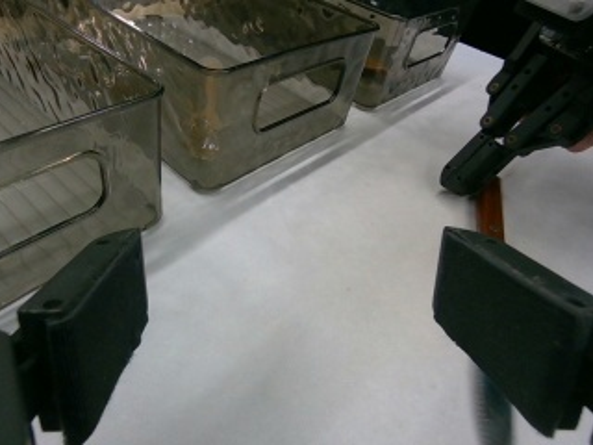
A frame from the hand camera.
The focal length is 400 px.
Question: How far does the camera sit from the surface at [304, 399]?
A) 0.318 m B) 0.626 m C) 1.234 m D) 0.161 m
Answer: D) 0.161 m

Question: Report the point-to-point distance between the surface at [367, 418] and the surface at [304, 399].
A) 0.014 m B) 0.026 m
Answer: B) 0.026 m

Question: What distance separates the surface at [356, 323] from the camera?
A) 0.193 m B) 0.049 m C) 0.385 m D) 0.097 m
Answer: A) 0.193 m

